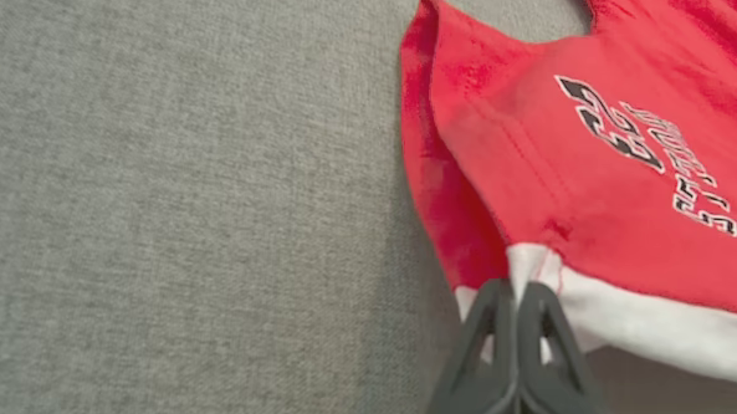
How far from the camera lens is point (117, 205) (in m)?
0.135

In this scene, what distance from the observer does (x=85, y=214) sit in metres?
0.131

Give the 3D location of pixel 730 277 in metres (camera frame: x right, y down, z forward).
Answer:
(0.101, 0.019, 0.153)

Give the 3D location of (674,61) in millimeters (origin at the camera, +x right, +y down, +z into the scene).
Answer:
(124, -61, 236)

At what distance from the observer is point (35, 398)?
111 millimetres

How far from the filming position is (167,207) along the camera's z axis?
138 mm

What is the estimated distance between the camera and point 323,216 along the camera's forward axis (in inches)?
5.91

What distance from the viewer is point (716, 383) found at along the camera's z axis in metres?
0.166

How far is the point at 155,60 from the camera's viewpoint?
0.521 feet

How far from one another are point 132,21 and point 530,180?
103 mm

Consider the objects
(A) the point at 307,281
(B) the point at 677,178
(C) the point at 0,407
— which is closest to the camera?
(C) the point at 0,407

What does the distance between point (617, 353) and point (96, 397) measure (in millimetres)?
125

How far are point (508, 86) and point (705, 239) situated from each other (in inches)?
2.98

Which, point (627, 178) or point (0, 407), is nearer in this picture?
point (0, 407)

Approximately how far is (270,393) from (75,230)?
4.9cm

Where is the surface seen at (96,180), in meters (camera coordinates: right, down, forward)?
(-0.054, -0.005, 0.136)

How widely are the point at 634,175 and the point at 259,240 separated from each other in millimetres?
106

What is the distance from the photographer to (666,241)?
0.509 ft

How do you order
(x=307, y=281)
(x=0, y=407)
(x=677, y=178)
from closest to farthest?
(x=0, y=407) → (x=307, y=281) → (x=677, y=178)

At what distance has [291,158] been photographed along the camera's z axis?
0.156m

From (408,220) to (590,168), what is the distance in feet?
0.174

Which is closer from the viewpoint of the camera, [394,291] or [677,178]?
[394,291]

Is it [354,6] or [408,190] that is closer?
[408,190]
